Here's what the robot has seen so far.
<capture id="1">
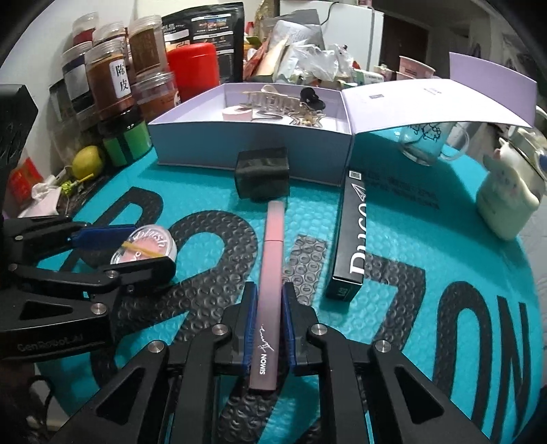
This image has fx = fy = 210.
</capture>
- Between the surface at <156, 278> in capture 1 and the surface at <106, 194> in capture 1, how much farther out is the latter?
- Approx. 8.8 cm.
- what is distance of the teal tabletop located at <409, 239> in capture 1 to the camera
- Approx. 15.5 cm.
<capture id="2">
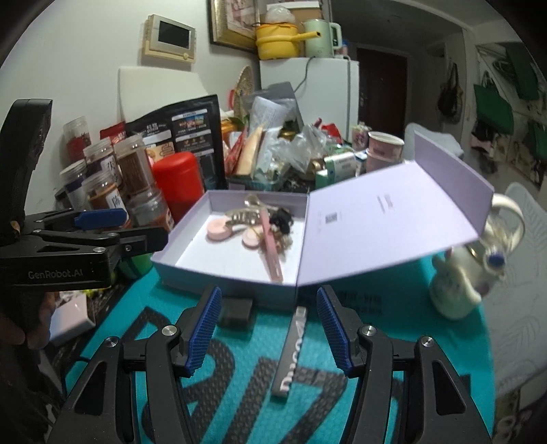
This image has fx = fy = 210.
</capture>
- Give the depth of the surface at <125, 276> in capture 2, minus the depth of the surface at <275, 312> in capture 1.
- 23.0 cm.
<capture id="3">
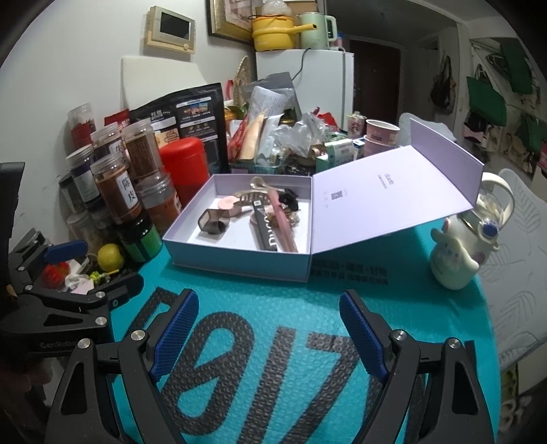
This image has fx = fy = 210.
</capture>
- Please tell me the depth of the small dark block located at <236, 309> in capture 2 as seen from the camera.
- Approx. 24.3 cm.
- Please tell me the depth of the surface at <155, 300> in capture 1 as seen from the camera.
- Approx. 12.3 cm.
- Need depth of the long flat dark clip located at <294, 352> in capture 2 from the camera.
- Approx. 20.3 cm.
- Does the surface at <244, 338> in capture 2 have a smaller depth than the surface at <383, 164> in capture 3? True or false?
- True.
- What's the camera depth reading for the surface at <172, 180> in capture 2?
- Approx. 36.9 cm.
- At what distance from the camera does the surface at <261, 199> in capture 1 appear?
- Approx. 18.5 cm.
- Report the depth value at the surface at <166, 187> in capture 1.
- Approx. 20.2 cm.
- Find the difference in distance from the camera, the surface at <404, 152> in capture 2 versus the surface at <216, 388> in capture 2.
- Approx. 53.2 cm.
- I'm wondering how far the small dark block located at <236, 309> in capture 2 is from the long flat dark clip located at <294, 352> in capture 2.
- Approx. 8.7 cm.
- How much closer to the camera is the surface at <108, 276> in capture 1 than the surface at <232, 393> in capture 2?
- 10.7 cm.
